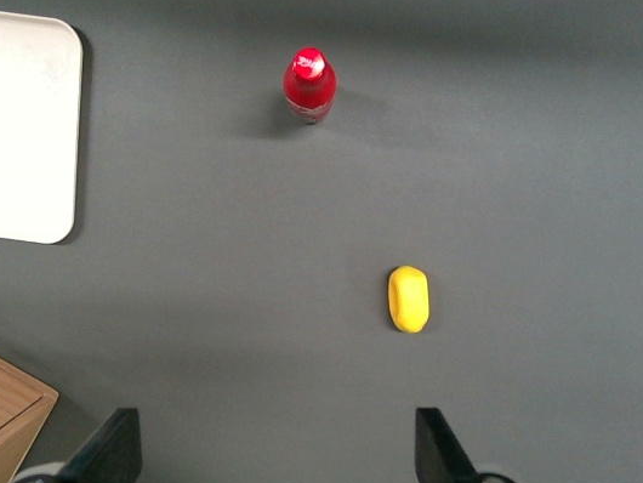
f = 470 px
side shift to align with the coke bottle at 309,84: Right 15 millimeters.
fingertip plane to the coke bottle at 309,84: 261 millimeters.
in-hand camera vertical offset from the tool axis to the coke bottle at 309,84: Up 166 millimeters.
